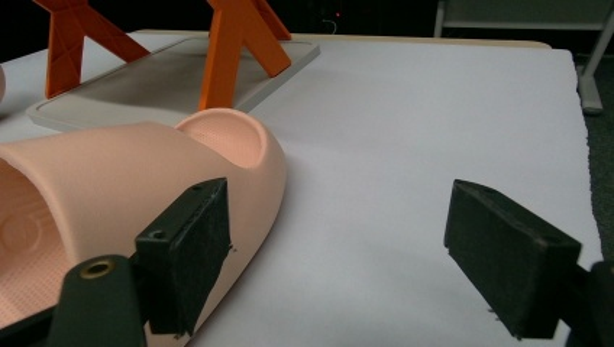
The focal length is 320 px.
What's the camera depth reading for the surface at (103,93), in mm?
~355 millimetres

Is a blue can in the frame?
no

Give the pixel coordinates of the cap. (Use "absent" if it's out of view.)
absent

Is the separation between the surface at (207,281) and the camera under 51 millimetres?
no

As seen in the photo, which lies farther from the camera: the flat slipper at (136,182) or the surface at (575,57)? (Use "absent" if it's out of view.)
the surface at (575,57)

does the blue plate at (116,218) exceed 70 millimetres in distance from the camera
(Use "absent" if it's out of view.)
absent

